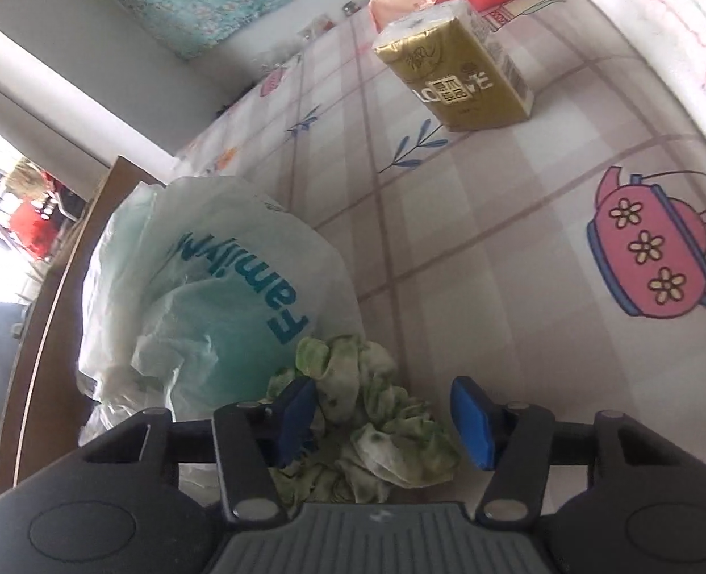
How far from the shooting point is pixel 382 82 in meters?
0.328

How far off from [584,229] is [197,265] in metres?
0.195

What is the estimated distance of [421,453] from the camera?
12.6 cm

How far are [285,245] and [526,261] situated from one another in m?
0.132

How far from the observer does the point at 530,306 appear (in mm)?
170

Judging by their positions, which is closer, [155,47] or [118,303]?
[118,303]

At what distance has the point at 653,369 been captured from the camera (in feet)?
0.407

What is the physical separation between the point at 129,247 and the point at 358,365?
6.49 inches

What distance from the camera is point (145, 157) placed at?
1719 millimetres

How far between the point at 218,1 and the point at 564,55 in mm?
1938

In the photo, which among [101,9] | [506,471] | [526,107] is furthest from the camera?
[101,9]

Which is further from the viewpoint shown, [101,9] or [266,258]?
[101,9]

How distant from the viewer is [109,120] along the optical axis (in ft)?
5.013

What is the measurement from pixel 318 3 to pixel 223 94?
76.6 centimetres

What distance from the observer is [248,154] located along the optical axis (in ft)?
1.490

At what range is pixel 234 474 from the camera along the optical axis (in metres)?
0.067

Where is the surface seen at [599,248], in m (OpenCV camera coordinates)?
(0.104, -0.017, 0.158)

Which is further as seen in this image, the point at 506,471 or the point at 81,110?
the point at 81,110

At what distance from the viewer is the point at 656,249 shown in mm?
140

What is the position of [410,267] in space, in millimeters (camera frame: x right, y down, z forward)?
(30, -10, 225)

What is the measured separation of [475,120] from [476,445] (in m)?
0.192

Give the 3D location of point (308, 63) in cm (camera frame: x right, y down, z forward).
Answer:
(-5.8, -27.5, 47.3)

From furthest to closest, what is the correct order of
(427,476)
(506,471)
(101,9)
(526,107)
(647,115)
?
(101,9) > (526,107) > (647,115) > (427,476) > (506,471)
